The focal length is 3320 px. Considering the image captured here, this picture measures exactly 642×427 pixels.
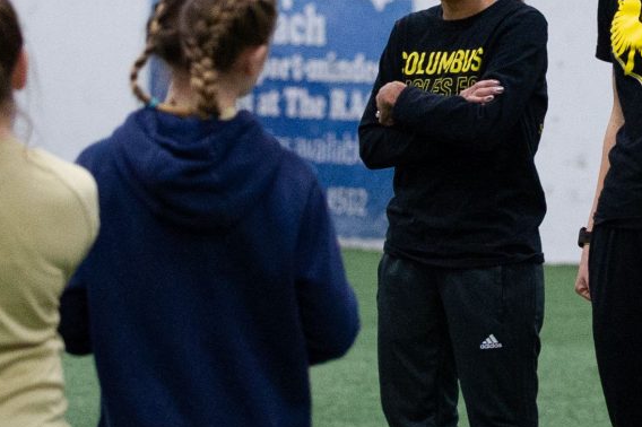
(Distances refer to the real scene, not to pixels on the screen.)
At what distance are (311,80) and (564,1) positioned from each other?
1.68 meters

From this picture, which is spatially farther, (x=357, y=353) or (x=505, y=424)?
(x=357, y=353)

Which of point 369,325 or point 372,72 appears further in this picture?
point 372,72

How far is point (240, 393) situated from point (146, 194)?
32cm

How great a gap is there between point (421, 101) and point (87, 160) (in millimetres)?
1754

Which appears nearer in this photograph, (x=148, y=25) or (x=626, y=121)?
(x=148, y=25)

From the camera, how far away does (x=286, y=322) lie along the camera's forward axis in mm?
4834

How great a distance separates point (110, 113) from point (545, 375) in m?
7.09

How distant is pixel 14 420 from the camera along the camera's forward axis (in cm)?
442

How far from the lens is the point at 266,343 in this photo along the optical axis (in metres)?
4.84

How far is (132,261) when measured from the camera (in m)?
4.75

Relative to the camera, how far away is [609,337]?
20.6ft

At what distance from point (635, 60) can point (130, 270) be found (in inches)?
68.5

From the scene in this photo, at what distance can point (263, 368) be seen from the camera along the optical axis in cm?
484

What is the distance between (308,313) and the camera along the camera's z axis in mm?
4887

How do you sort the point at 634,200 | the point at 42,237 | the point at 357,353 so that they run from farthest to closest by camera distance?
the point at 357,353 > the point at 634,200 > the point at 42,237

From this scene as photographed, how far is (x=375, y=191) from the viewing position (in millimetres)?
17487

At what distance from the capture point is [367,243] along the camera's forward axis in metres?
17.6

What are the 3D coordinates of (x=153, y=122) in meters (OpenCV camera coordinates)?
(-0.24, -0.13, 4.79)

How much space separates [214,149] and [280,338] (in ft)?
1.07

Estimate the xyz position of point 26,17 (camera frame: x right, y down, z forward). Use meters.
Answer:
(-1.72, -1.14, 19.46)

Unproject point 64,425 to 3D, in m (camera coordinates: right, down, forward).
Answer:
(-0.35, 0.29, 4.61)

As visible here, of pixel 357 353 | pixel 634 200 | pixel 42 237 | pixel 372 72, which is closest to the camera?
pixel 42 237
